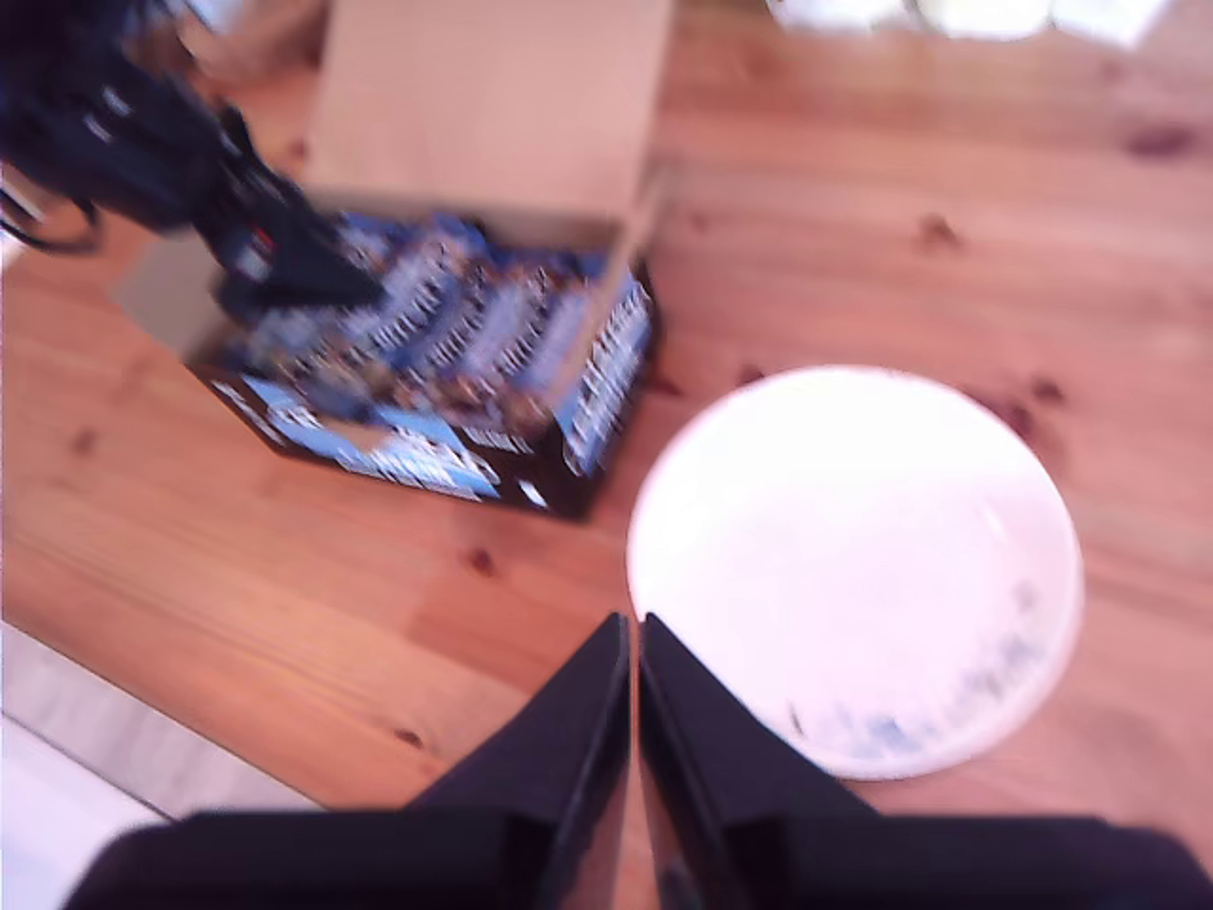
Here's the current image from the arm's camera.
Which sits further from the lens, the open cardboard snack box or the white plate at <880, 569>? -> The open cardboard snack box is further away.
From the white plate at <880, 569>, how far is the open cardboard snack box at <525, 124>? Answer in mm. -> Estimated: 310 millimeters.
